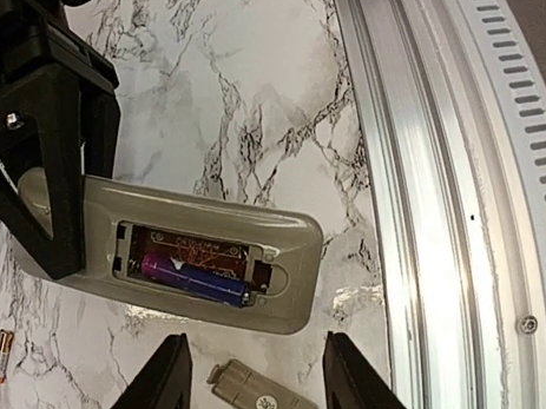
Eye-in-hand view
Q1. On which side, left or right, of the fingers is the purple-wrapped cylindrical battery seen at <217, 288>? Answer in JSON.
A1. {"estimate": "left"}

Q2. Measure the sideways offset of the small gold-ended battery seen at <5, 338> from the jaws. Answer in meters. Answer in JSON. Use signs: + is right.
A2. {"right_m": -0.186}

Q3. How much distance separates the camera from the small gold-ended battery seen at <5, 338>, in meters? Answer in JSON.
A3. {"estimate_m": 0.234}

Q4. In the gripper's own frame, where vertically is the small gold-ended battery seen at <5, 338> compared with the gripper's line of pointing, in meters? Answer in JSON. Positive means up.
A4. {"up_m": -0.140}

